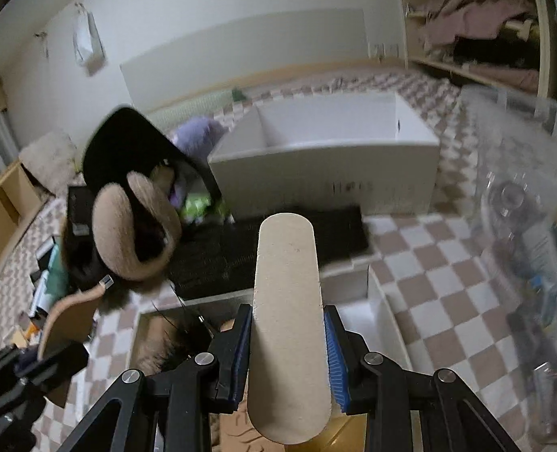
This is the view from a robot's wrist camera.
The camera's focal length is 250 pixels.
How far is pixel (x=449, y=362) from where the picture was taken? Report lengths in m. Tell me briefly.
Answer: The distance between the lens and pixel (x=449, y=362) is 0.168m.
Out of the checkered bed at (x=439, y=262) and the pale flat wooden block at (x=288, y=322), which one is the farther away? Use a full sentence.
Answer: Of the checkered bed at (x=439, y=262) and the pale flat wooden block at (x=288, y=322), the more distant from the viewpoint is the checkered bed.
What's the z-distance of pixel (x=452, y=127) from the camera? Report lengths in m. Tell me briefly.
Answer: The camera sees pixel (x=452, y=127) at a depth of 0.491m.
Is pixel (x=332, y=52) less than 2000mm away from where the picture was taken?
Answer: yes
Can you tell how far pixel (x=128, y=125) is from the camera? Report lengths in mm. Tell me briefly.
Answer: Along the camera's viewing axis, pixel (x=128, y=125) is 286mm out.
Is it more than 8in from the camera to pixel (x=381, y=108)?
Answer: yes
